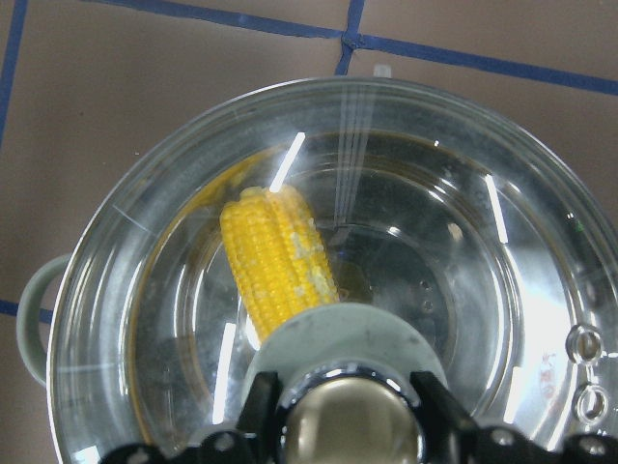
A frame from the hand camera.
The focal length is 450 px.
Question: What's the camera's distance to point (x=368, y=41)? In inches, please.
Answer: 12.4 inches

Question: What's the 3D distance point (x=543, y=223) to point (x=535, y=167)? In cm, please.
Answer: 2.6 centimeters

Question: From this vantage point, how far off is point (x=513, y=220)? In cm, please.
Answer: 21.0 centimeters

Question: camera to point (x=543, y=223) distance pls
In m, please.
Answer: 0.196 meters

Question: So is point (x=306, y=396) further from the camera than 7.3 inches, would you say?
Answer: no

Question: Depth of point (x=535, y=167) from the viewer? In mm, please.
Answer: 186 millimeters

